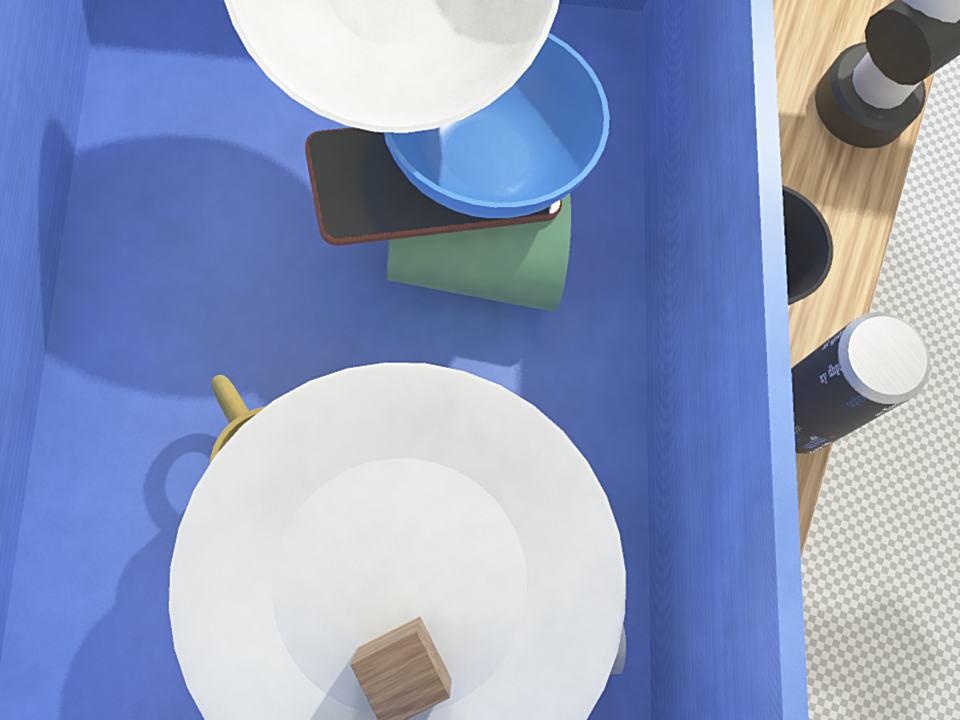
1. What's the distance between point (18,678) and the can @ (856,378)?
497 millimetres.
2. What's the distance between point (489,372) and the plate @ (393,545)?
170 millimetres.
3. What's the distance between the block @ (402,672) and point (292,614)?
72 millimetres.
